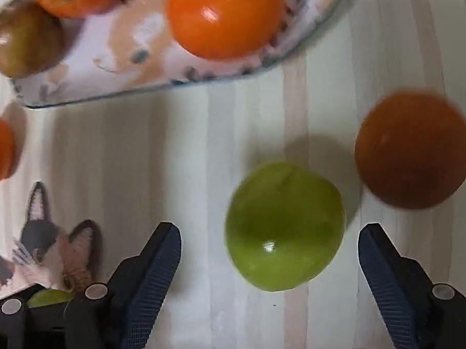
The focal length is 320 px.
Input: Measured against the green fruit at column 286, row 213, does the oval patterned plate at column 126, row 48 sit left or right in the frame?
Output: Left.
Input: The green fruit at column 286, row 213 is where the oval patterned plate at column 126, row 48 needs to go. Does it have to move closer to the camera or farther from the camera?
Output: Closer.
Input: Does the green fruit at column 286, row 213 stay within the width that fits between gripper fingers opened to 2 cm? Return a boolean.
Output: False
Input: Picture-wise, does getting the green fruit at column 286, row 213 to the oval patterned plate at column 126, row 48 require moving it down or up?
Output: Up.
